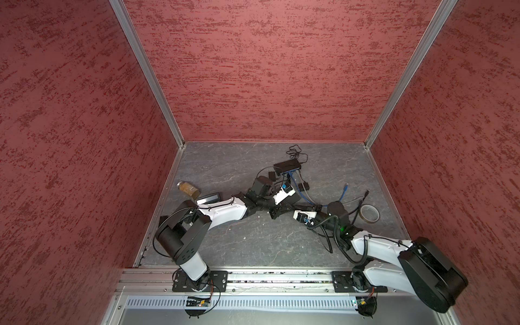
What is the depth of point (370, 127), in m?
1.192
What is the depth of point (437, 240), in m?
0.771
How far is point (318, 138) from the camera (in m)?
1.254
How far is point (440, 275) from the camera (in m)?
0.432
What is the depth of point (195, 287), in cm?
67.3
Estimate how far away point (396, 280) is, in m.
0.536
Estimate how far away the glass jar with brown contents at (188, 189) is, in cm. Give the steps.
Edges: (177, 182), (199, 196)
Physical size: about 12.9 cm
Apparent size = sqrt((199 - 177)^2 + (196 - 182)^2) = 26 px
Focal length: about 200 px
Depth = focal length * physical size / apparent size = 200 * 12.9 / 26 = 99.2 cm
